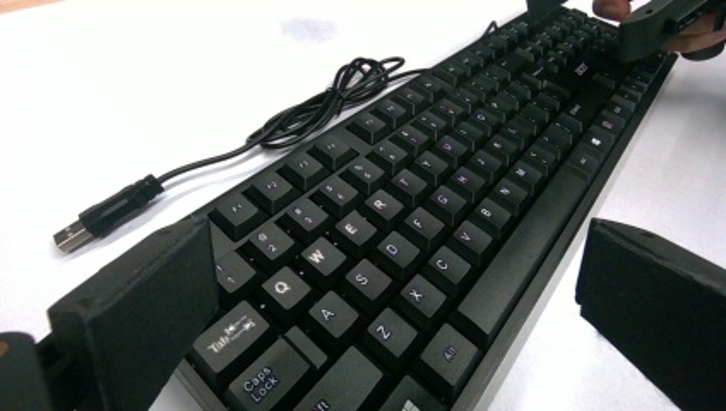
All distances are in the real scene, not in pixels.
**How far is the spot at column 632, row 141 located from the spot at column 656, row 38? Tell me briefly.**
Somewhere around 6.5 centimeters.

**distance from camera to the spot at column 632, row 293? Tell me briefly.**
About 6.7 centimeters from the camera.

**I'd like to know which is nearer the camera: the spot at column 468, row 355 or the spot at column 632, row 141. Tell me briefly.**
The spot at column 468, row 355, I think.

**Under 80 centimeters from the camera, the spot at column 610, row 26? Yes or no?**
yes

